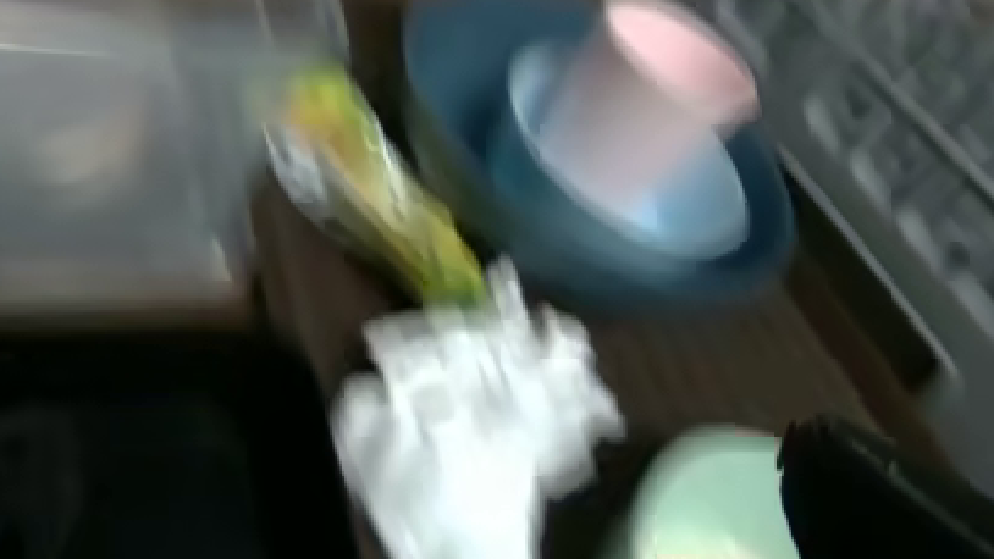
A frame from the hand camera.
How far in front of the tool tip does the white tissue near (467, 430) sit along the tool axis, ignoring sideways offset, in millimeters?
112 millimeters
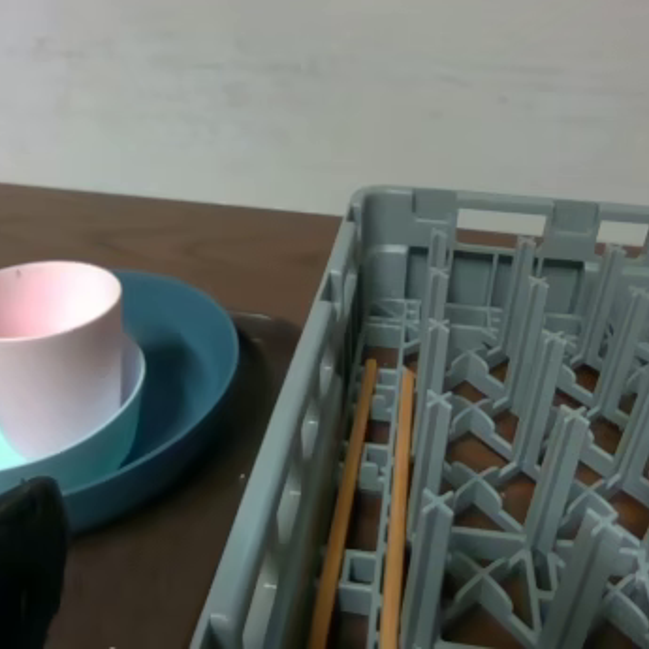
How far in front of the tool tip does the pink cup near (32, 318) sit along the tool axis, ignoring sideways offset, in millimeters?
210 millimeters
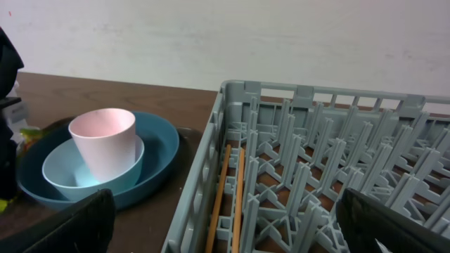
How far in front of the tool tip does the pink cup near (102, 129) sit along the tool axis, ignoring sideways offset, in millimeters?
210 millimeters
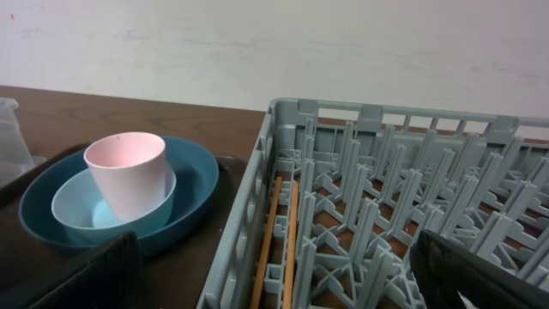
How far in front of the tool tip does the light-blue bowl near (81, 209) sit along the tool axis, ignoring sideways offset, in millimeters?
178 millimeters
